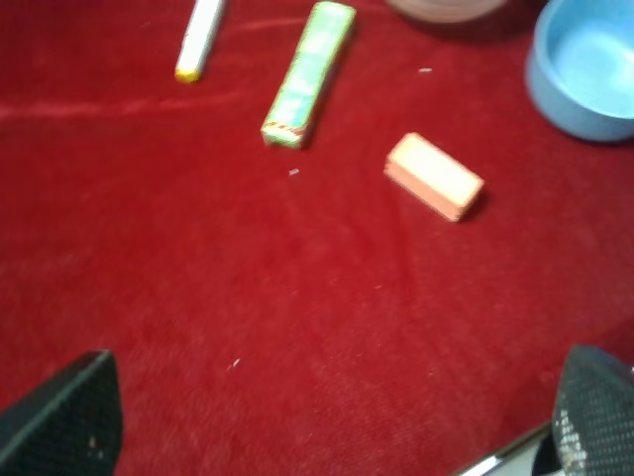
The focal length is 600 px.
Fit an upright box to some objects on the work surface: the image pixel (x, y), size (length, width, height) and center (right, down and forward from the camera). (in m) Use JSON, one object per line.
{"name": "orange wooden block", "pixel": [423, 169], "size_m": [0.069, 0.032, 0.034], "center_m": [0.087, -0.044, 0.456]}

